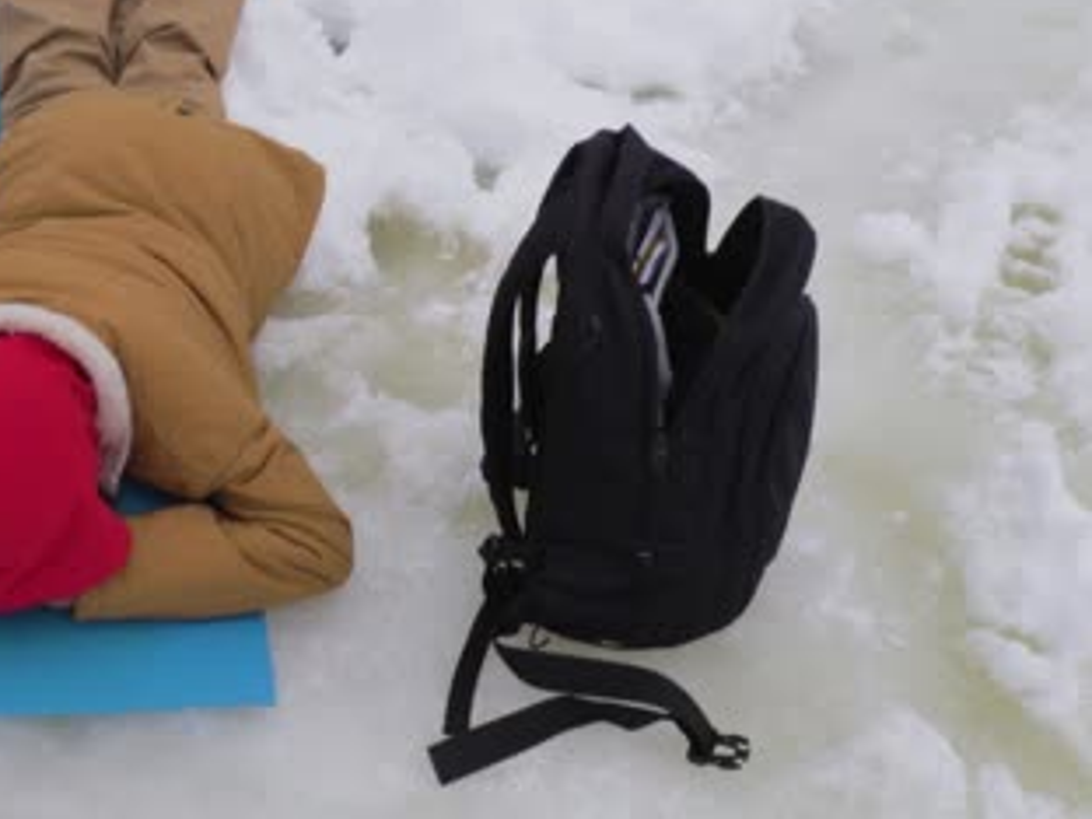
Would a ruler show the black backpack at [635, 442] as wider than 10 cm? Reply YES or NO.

YES.

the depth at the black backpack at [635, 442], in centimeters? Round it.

The camera is separated from the black backpack at [635, 442] by 212 cm.

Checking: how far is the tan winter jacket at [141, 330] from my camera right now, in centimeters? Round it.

The distance from the camera to the tan winter jacket at [141, 330] is 218 cm.

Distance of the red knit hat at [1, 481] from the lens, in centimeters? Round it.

The range from the camera to the red knit hat at [1, 481] is 193 cm.

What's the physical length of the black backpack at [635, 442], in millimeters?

The real-world length of the black backpack at [635, 442] comes to approximately 564 mm.

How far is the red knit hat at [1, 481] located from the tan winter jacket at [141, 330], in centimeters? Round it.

The real-world distance between the red knit hat at [1, 481] and the tan winter jacket at [141, 330] is approximately 30 cm.

